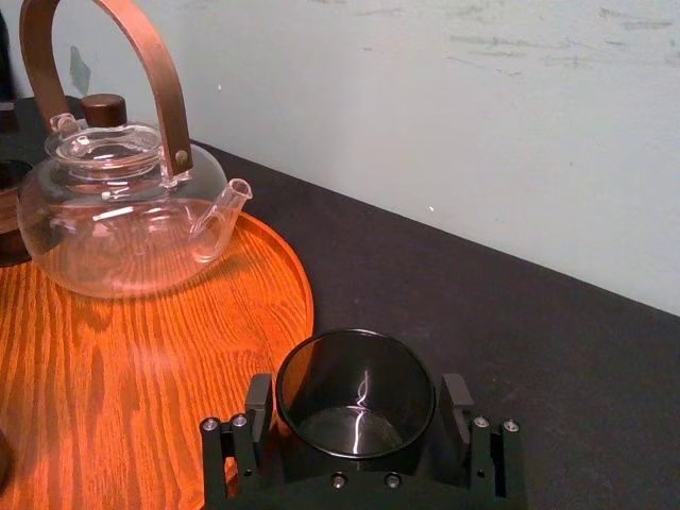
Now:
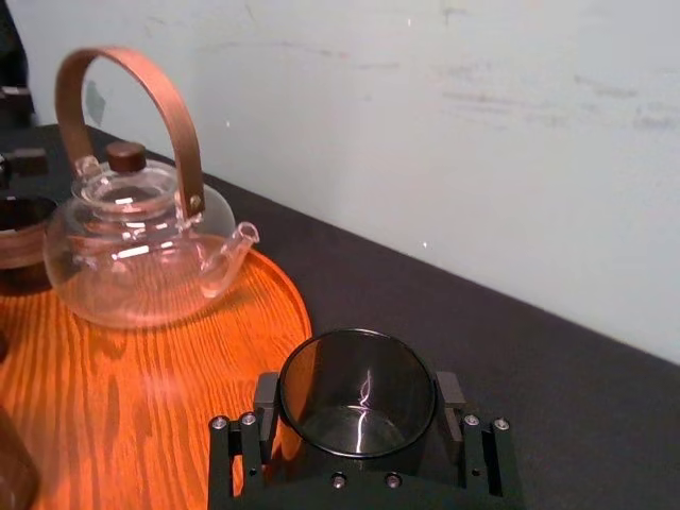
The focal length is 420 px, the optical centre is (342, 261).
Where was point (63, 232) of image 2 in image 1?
[37, 193]
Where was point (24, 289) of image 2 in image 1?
[4, 260]
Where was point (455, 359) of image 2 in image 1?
[467, 325]
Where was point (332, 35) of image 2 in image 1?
out of view
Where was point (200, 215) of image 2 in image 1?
[187, 172]
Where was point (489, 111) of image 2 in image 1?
[502, 55]
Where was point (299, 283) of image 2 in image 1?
[298, 249]
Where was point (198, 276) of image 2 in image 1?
[188, 241]
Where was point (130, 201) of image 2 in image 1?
[109, 157]
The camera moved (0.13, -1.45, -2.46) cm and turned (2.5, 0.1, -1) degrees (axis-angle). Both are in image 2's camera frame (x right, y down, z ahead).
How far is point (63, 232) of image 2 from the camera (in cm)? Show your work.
Match in image 1: (37, 193)
Lens distortion: small
Corrected for the turn = (37, 193) rotated by (-2.5, -0.1, 1) degrees = (39, 206)
Parallax in y = 206 - 232 = -26 px
Pixels from centre = 206 - 261 = -55 px
Depth = (focal length * move down - pixels from centre * move ahead) / parallax = (420 * (-1.45) - (-55) * (-2.46)) / (-26) = (-609 - 135.3) / (-26) = -744.3 / (-26) = 28.6 cm
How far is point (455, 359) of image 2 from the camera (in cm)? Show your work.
Match in image 1: (467, 325)
Lens distortion: small
Corrected for the turn = (467, 325) rotated by (-2.5, -0.1, 1) degrees = (466, 346)
Parallax in y = 346 - 359 = -13 px
Pixels from centre = 346 - 261 = 85 px
Depth = (focal length * move down - pixels from centre * move ahead) / parallax = (420 * (-1.45) - 85 * (-2.46)) / (-13) = (-609 - (-209.1)) / (-13) = -399.9 / (-13) = 30.8 cm
